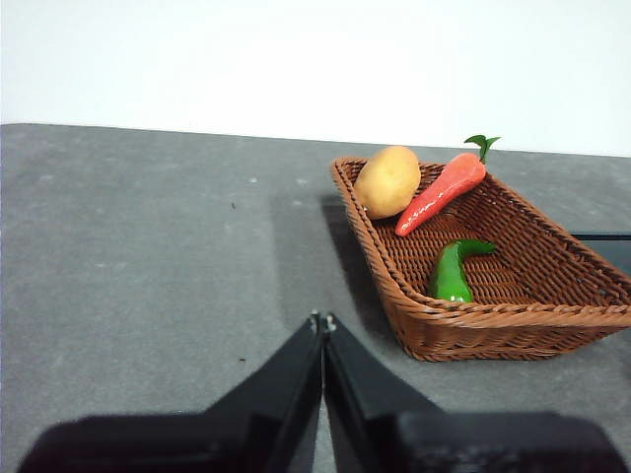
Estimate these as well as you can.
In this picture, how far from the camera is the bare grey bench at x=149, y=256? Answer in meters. 0.402 m
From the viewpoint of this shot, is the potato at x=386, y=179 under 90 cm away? Yes
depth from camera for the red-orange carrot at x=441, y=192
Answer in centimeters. 48.7 cm
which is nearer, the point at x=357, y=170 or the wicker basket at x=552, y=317 The wicker basket at x=552, y=317
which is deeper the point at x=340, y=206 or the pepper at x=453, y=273 The point at x=340, y=206
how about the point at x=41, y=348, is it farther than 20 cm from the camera Yes
